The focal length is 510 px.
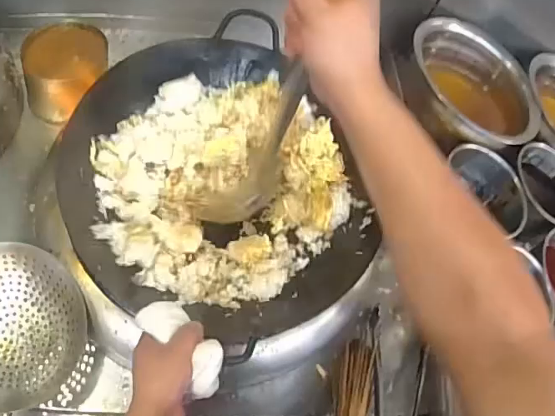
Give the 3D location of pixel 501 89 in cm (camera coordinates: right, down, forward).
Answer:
(48.6, -26.5, 101.6)

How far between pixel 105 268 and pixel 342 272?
0.317 m

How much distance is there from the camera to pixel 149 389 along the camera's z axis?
0.466 m

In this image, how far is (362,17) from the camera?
364mm

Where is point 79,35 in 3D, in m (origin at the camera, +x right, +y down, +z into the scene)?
(-0.334, -0.312, 0.814)

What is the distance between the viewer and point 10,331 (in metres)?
0.661

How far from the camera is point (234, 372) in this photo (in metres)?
0.769

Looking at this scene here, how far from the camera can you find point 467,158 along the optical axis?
884 mm

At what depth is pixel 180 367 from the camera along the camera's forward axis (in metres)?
0.490

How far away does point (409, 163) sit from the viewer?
366mm

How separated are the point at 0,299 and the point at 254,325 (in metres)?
0.377

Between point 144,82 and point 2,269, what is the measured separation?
1.126 feet

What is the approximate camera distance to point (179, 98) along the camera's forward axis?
2.426 feet

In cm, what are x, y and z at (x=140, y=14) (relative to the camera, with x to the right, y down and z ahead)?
(-27.7, -41.9, 100.7)

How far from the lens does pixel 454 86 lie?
1.021m

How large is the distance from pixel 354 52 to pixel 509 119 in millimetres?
823
